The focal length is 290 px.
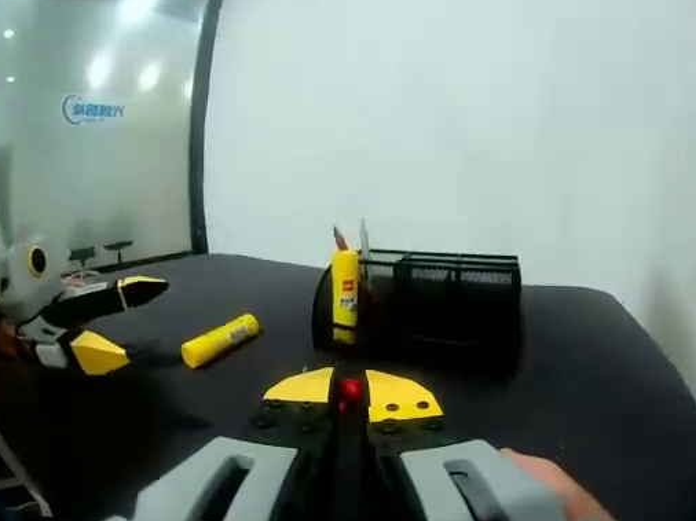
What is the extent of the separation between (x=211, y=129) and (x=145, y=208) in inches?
14.81

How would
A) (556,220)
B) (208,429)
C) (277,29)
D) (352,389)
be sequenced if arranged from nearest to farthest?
(352,389), (208,429), (556,220), (277,29)

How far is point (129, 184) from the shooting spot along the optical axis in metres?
0.76

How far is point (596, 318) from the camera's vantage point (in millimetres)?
312

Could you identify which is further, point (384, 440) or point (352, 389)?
point (352, 389)

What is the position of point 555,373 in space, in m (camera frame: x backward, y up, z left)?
(-0.226, -0.121, -0.209)

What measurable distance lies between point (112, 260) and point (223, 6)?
1118 mm

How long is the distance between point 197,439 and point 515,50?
774 millimetres

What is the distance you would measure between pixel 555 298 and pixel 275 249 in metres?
0.72

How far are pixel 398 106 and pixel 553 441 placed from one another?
2.121 ft

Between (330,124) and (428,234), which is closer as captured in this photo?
(428,234)

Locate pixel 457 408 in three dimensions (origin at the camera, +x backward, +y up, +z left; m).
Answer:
(-0.212, -0.128, -0.091)

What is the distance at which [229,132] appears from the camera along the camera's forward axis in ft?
2.84

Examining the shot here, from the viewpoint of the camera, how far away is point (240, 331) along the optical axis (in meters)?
0.34

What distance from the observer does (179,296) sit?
0.52 meters

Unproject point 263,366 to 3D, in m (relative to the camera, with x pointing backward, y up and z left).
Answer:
(-0.297, -0.118, 0.093)

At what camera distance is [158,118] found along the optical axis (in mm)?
798

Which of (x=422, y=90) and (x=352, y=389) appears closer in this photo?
(x=352, y=389)

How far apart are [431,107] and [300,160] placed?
1.198 ft

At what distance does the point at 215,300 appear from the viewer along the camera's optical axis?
0.50 m

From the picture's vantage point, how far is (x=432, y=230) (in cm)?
59.7

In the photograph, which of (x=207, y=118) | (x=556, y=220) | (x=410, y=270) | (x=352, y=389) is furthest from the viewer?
(x=207, y=118)

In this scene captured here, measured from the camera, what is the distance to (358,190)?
0.67 m
